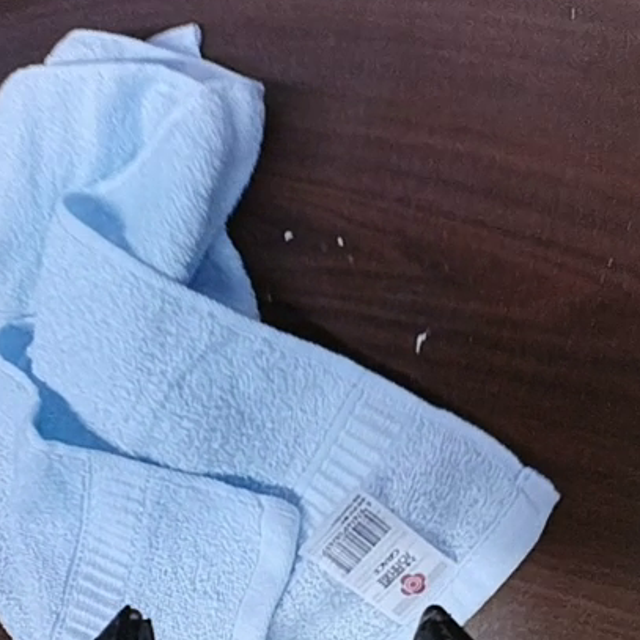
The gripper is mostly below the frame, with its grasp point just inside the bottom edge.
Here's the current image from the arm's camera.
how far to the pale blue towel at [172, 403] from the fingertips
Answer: about 10.3 cm
